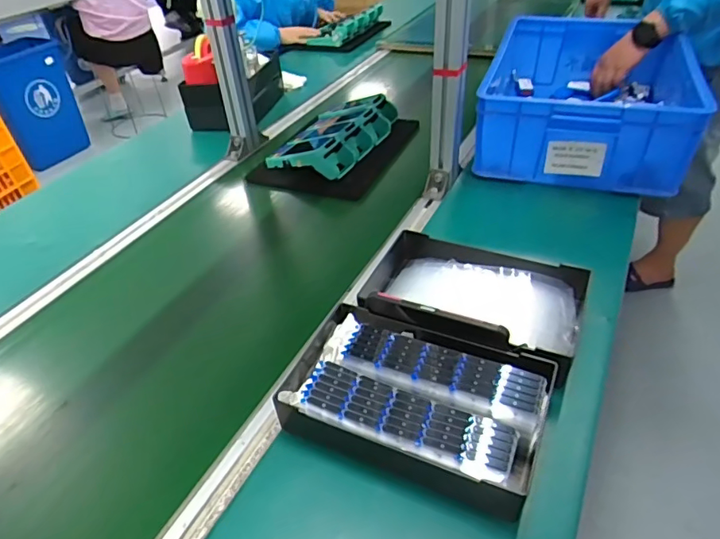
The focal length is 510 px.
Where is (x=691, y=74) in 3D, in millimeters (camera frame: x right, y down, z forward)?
(528, -311, 841)

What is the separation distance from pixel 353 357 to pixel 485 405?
0.145 m

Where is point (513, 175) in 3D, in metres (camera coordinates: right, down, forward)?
(0.272, -0.166, 0.919)

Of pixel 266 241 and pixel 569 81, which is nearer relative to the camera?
pixel 266 241

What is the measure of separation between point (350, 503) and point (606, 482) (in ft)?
4.055

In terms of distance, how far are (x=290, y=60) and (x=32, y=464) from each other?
1383 millimetres

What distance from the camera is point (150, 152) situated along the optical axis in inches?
49.31

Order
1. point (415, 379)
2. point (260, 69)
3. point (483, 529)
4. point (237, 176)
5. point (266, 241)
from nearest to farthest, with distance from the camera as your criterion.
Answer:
point (483, 529), point (415, 379), point (266, 241), point (237, 176), point (260, 69)

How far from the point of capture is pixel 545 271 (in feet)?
2.226

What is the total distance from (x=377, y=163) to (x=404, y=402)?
0.610m

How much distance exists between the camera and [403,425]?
48.2 cm

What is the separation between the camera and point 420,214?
2.848 ft

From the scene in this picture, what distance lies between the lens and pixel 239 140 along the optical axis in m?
1.071

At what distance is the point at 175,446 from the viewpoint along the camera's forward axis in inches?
22.56

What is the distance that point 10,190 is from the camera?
1.518 meters

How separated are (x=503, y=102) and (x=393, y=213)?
0.816 feet

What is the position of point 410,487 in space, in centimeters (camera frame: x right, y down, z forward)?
(4.9, 21.1, 49.0)

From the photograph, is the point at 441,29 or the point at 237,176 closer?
the point at 441,29

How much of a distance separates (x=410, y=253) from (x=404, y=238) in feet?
0.079

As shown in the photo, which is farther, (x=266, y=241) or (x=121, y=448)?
(x=266, y=241)

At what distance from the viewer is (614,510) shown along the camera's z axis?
139.4 cm

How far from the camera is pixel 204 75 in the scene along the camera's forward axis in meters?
1.112

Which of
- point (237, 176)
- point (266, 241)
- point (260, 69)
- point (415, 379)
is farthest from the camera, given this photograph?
point (260, 69)
